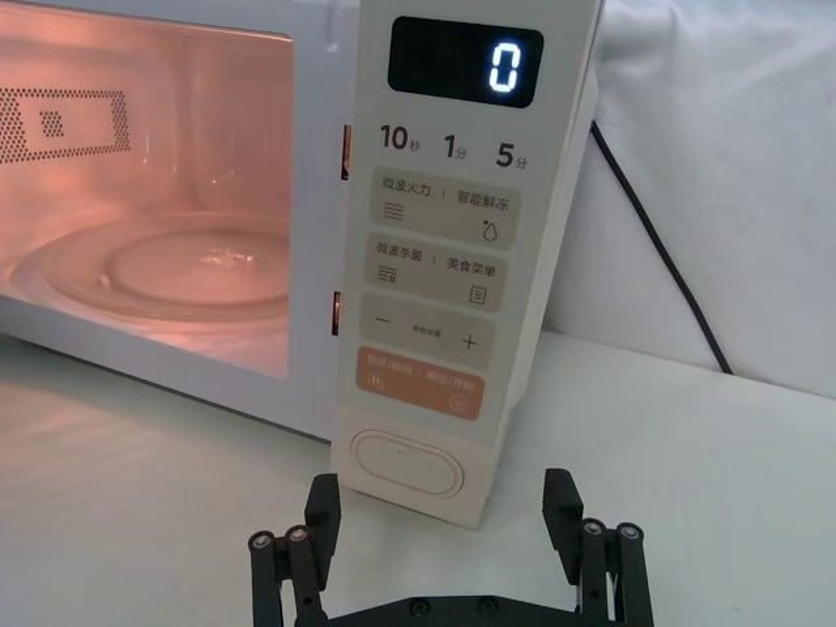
What is the distance between the black display at (464, 62) and the button at (406, 463), measured point to point?
[A] 7 in [B] 5 in
A
Depth comparison between the control panel at (457, 261) and the button at (406, 463): which is farther?
[A] the control panel [B] the button
B
Work out how long the button at (406, 463) is.
[A] 4 in [B] 2 in
B
